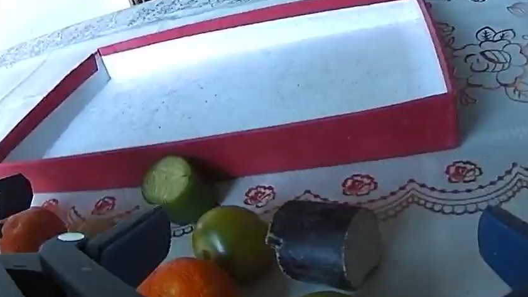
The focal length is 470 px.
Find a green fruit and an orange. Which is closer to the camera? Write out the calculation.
Green fruit: pixel (228, 237), depth ~ 18.2 cm
Orange: pixel (189, 288), depth ~ 15.3 cm
Comparison: 15.3 < 18.2
Closer: orange
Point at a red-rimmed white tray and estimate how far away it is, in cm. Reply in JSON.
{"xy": [339, 78], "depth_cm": 32.7}
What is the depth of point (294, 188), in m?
0.237
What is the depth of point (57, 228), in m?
0.213
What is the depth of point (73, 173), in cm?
26.1
